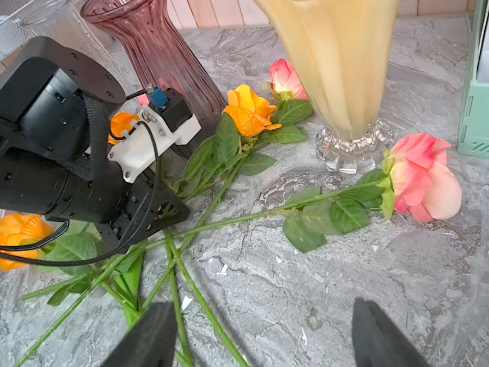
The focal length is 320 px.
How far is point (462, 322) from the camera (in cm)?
25.0
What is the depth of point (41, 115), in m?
0.217
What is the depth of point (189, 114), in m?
0.337
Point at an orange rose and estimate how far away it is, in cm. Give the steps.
Position in the image: (248, 108)
Edge pixels: (231, 117), (269, 103)
Apparent span = sqrt((269 - 231)**2 + (117 - 103)**2) = 40 px
Real span ~ 5.1 cm
Distance = focal length * real span / apparent span = 320 * 5.1 / 40 = 40.8 cm
